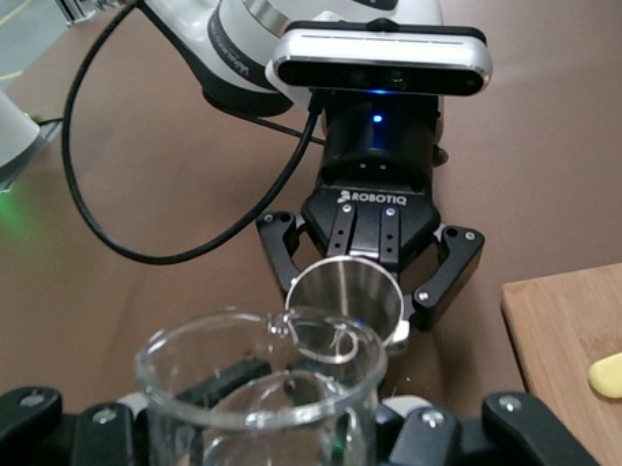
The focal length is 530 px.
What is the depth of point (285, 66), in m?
0.266
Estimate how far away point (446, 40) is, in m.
0.257
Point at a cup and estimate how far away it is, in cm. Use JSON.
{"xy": [263, 399], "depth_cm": 13.0}
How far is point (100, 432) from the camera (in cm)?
10.3
